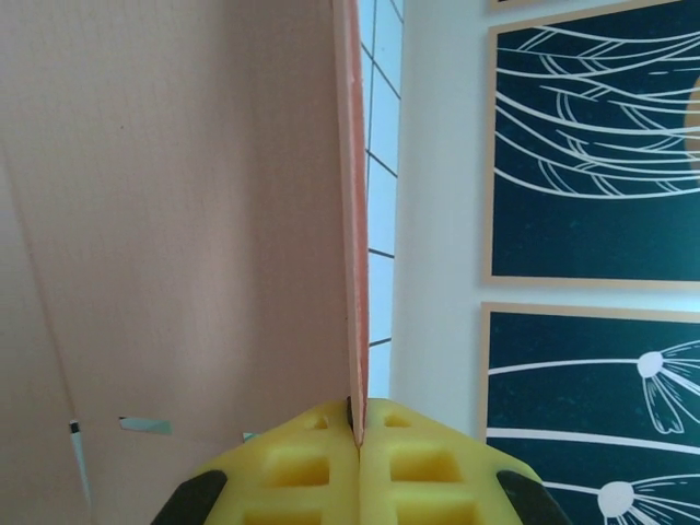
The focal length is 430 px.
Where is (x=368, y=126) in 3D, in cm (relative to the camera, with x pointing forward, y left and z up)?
(44.0, -1.9, 14.4)

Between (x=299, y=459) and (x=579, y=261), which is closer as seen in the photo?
(x=299, y=459)

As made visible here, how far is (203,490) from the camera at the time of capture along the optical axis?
5.8 centimetres

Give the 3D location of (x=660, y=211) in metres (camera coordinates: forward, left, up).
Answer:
(0.461, -0.335, 0.060)

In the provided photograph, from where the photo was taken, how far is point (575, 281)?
1.599 ft

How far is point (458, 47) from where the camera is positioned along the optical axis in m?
0.56

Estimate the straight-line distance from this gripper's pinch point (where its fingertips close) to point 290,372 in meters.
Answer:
0.05

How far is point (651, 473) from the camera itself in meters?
0.45

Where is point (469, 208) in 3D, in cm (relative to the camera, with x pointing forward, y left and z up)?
(53.7, -14.9, 7.3)

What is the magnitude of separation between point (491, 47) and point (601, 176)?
0.21m

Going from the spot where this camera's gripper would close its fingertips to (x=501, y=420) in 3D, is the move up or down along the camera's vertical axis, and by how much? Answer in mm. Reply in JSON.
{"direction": "down", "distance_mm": 146}

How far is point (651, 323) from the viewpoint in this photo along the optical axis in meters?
0.46

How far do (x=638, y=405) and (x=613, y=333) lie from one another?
79mm

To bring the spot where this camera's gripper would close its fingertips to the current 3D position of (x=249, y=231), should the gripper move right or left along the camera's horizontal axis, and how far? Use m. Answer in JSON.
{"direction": "left", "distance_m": 0.033}

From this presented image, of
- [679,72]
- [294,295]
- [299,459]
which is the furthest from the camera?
[679,72]

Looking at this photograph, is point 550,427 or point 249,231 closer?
point 249,231

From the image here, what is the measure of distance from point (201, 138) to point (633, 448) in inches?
20.79

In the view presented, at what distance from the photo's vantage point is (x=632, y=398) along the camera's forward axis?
0.46 meters

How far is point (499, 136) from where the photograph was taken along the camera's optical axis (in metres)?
0.53

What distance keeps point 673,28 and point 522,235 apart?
0.27 metres

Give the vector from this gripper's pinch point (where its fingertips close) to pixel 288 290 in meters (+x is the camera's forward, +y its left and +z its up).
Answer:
(0.039, 0.021, 0.027)

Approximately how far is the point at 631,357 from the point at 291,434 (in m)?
0.50

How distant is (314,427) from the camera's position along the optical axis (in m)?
0.08

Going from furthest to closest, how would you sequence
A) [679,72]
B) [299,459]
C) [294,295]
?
[679,72]
[294,295]
[299,459]

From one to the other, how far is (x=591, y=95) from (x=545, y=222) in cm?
15.5

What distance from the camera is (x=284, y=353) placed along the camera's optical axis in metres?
0.14

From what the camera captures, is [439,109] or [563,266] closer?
[563,266]
